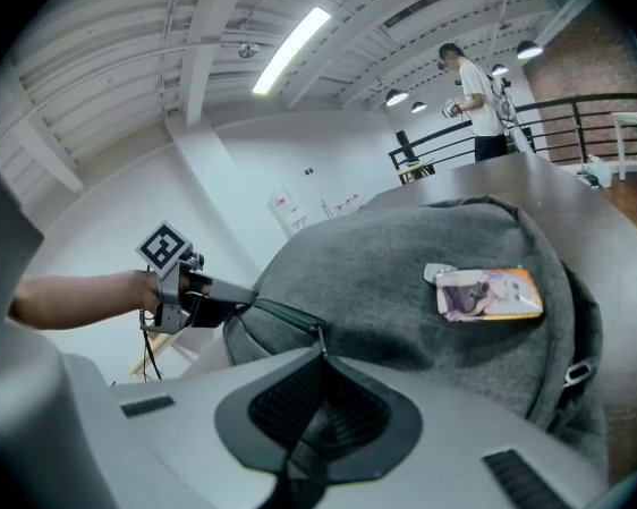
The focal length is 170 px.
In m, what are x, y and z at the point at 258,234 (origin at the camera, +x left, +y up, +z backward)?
(0.786, 0.272, -2.203)

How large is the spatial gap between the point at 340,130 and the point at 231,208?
121.65 inches

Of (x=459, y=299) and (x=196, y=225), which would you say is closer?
(x=459, y=299)

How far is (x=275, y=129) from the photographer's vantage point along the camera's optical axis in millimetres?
2683

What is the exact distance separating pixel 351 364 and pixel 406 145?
3.16 m

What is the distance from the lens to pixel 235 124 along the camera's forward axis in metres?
2.29

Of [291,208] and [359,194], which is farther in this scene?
[359,194]

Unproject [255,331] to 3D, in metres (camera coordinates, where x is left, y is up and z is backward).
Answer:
(0.062, -0.074, -0.152)

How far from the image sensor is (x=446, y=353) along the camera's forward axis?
75 mm

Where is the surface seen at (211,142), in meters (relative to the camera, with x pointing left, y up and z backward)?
(1.399, 1.465, -1.824)

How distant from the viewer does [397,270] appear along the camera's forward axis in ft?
0.41

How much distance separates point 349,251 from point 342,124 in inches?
180.04

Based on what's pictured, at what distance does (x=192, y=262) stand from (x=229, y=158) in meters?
2.38

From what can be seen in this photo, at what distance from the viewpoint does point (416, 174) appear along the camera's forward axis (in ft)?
6.10

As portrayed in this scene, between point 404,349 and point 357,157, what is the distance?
167.18 inches

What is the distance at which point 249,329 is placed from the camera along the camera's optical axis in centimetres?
16.2

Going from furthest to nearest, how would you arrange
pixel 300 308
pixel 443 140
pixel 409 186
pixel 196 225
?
pixel 443 140, pixel 196 225, pixel 409 186, pixel 300 308

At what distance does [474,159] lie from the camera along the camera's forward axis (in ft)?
6.58

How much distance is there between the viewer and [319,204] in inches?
116.97

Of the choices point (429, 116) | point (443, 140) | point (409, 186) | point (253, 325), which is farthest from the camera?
point (429, 116)

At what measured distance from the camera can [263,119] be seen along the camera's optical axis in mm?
2559

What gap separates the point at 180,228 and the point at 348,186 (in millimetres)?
2973

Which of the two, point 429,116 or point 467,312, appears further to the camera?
point 429,116
